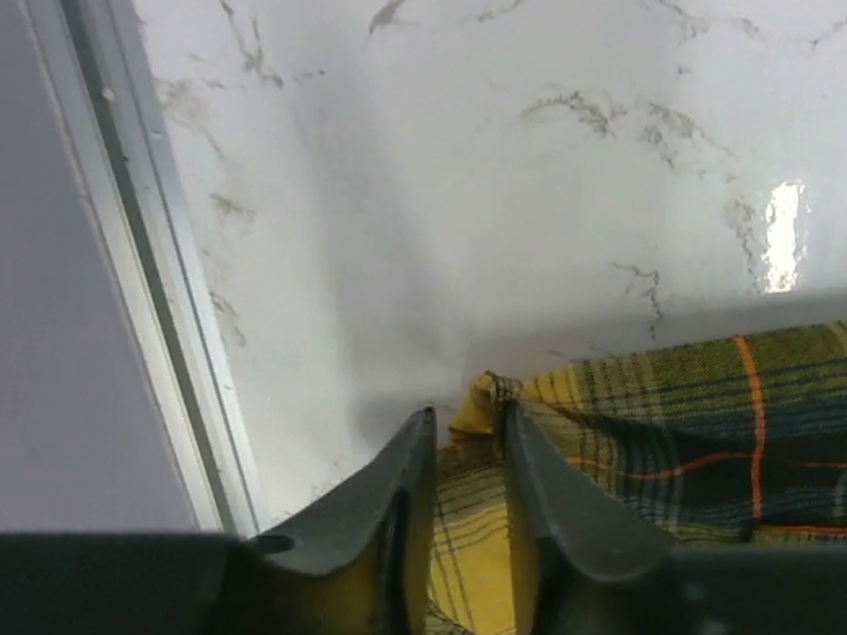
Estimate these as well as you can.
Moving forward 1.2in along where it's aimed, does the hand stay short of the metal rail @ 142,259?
Yes
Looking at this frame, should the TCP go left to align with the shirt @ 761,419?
No
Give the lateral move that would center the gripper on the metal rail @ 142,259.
Left by 4.0in
